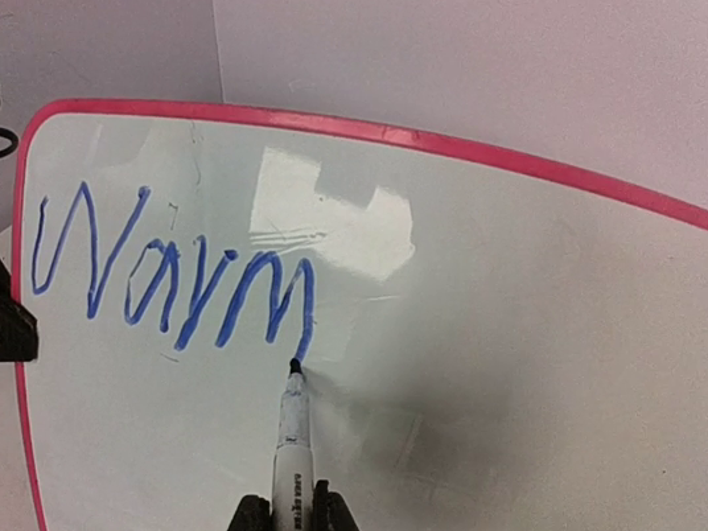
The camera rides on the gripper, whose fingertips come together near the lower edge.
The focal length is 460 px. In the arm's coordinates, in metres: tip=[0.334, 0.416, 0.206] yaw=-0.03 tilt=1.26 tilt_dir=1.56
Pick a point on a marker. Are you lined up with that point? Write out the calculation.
Marker: pixel (292, 429)
Spot straight below the gripper: (298, 511)
Offset right in the image ~ -0.002 m
Offset up in the image ~ 0.025 m
Image right, in the arm's axes = (cos(yaw), sin(yaw)) = (cos(-0.03), sin(-0.03)) = (1.000, -0.030)
Image up, in the arm's axes = (-sin(yaw), cos(yaw)) = (0.030, 1.000)
Move = offset right * image right + offset up * image up = -0.002 * (1.000, -0.030) + 0.025 * (0.030, 1.000) = (-0.001, 0.025) m
New position = tip + move = (0.334, 0.416) + (-0.001, 0.025) = (0.333, 0.441) m
Length of the move = sqrt((-0.001)**2 + 0.025**2) = 0.025 m
Lined up (within 0.02 m)? 0.025 >= 0.02, so no
